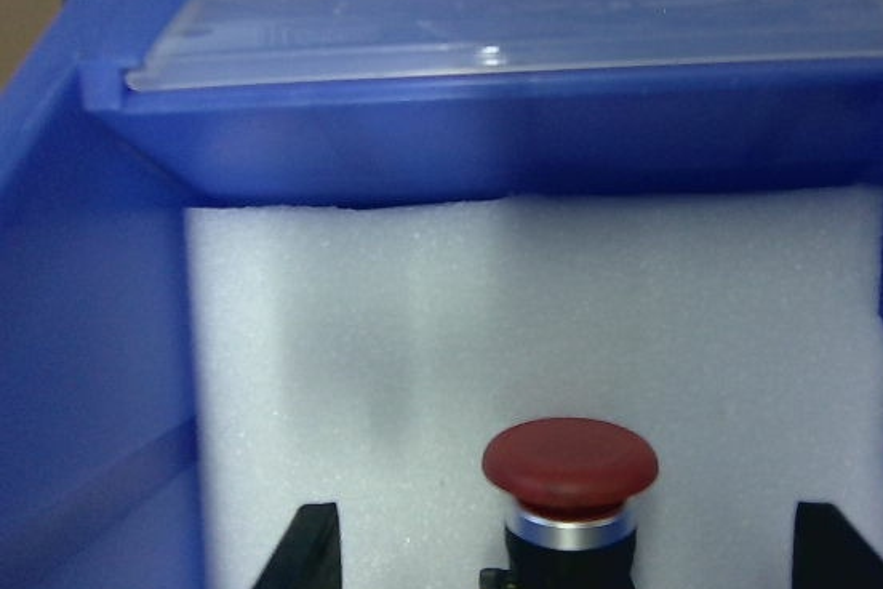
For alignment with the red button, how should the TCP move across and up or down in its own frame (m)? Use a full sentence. Aiming the tool tip at the red button without moving forward requires 0.002 metres to the left and 0.013 metres up.
